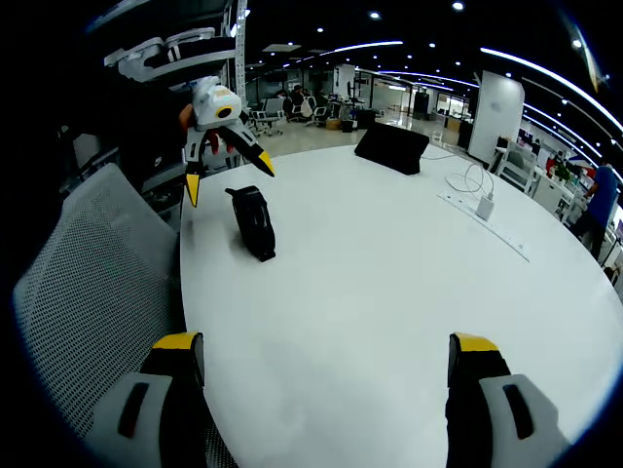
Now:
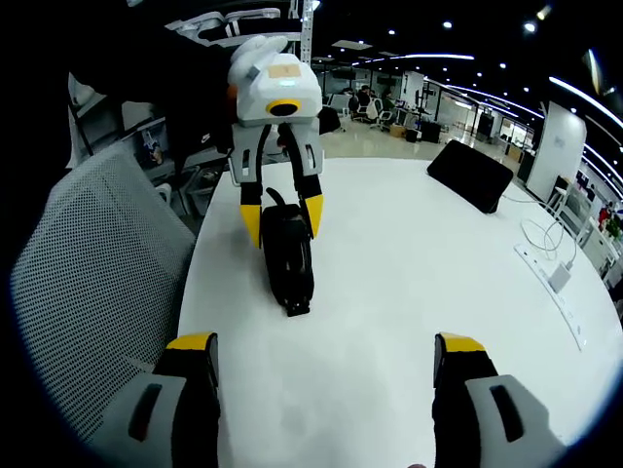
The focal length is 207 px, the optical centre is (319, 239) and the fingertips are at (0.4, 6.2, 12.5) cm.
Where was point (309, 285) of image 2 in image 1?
[271, 236]
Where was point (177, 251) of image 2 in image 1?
[166, 250]
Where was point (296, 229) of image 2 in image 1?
[256, 197]
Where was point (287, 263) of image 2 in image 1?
[255, 218]
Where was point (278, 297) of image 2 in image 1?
[251, 249]
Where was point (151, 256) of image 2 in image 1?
[142, 263]
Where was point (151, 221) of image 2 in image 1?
[140, 231]
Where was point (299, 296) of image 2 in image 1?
[266, 246]
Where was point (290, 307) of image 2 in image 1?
[261, 255]
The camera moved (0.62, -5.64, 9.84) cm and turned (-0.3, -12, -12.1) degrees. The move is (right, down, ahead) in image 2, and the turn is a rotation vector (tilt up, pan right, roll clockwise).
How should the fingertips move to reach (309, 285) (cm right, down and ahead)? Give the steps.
Same point in image 1: (271, 236)
Lens distortion: small
With the camera's turn undone = (271, 236) rotated by (0.3, 12, 12.1) degrees = (317, 230)
Shift in y = 230 − 285 = -55 px
Pixels from centre = 230 − 239 = -9 px
Depth = (focal length × move down − pixels from centre × move ahead) / shift = (207 × (-5.64) − (-9) × 9.84) / (-55) = (-1167.48 − (-88.56)) / (-55) = -1078.92 / (-55) = 19.6 cm
Right of the camera = (x − centre x) × depth / focal length = (309 − 319) × 19.6 / 207 = -0.9 cm
Down from the camera = (y − centre y) × depth / focal length = (285 − 239) × 19.6 / 207 = 4.4 cm
From the fingertips = (right, down, depth) − fingertips = (-0.9, 4.4, 19.6) − (0.4, 6.2, 12.5) = (-1.3, -1.8, 7.1) cm
Is that point where the fingertips would close? no
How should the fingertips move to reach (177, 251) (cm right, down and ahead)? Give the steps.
Same point in image 1: (166, 250)
Lens distortion: too large to triangulate
Depth ≈ 25.2 cm
Right of the camera ≈ -20.8 cm
Down from the camera ≈ 1.7 cm
From the fingertips = (right, down, depth) − fingertips = (-20.8, 1.7, 25.2) − (0.4, 6.2, 12.5) = (-21.2, -4.5, 12.7) cm
Is that point where the fingertips would close? no
